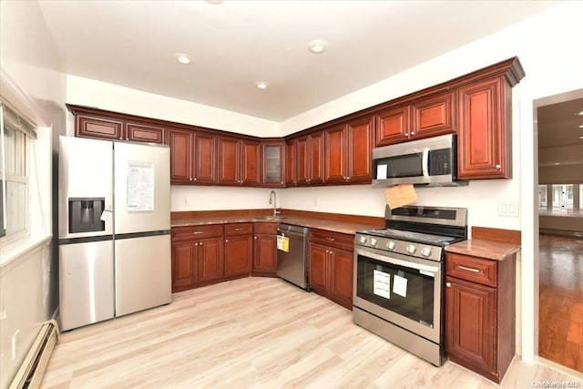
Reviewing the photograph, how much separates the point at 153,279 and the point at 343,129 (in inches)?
114

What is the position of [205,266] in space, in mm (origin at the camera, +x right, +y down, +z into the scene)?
(-1190, 995, 3473)

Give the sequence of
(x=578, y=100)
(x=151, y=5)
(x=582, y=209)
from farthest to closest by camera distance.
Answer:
(x=582, y=209), (x=578, y=100), (x=151, y=5)

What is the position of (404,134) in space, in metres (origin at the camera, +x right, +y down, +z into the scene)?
(1.16, -0.61, 2.56)

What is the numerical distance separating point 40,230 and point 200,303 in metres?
1.68

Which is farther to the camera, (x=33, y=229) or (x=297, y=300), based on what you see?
(x=297, y=300)

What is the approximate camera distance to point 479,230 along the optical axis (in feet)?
7.39

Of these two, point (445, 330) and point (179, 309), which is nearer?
point (445, 330)

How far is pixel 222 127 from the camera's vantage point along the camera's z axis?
4223 millimetres

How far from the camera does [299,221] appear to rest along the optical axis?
3.71 metres

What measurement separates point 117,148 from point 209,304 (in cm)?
201

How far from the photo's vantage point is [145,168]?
281cm

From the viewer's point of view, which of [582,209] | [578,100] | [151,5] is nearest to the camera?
[151,5]

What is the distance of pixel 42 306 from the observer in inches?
80.9

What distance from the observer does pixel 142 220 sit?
279cm

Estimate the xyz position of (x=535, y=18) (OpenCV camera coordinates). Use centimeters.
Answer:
(194, -140, 200)

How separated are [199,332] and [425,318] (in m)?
2.00

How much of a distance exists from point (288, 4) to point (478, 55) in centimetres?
182

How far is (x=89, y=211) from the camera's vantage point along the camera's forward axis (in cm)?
250

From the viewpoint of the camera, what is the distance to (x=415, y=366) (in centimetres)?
193

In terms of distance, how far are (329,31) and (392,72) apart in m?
1.11

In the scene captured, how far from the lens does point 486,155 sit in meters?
1.98

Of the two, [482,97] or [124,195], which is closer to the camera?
[482,97]
